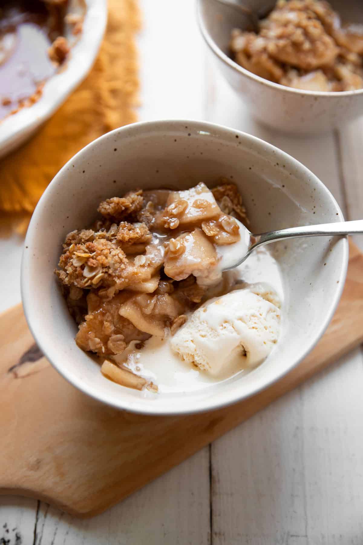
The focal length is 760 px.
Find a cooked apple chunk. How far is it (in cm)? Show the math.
Location: (188, 209)
Edges: (155, 221), (214, 198)
Size in the image = sqrt((214 - 155)**2 + (221 - 198)**2) = 63 px
Actual size ~ 3.1 cm
Distance from the camera = focal length * actual size / size in the image = 760 * 3.1 / 63 = 37.4 cm
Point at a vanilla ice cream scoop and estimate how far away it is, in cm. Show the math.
Location: (230, 333)
Edges: (178, 354), (279, 313)
Size in the image = sqrt((279 - 178)**2 + (354 - 313)**2) = 109 px
Actual size ~ 5.2 cm
Distance from the camera = focal length * actual size / size in the image = 760 * 5.2 / 109 = 36.3 cm
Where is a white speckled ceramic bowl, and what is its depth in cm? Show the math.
Location: (184, 167)
Edges: (24, 260), (345, 238)
Size in the image = sqrt((345 - 24)**2 + (260 - 238)**2) = 322 px
Actual size ~ 15.5 cm
Distance from the camera = focal length * actual size / size in the image = 760 * 15.5 / 322 = 36.6 cm
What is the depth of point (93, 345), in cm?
35.7
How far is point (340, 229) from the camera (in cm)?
34.8
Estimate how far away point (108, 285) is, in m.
0.359
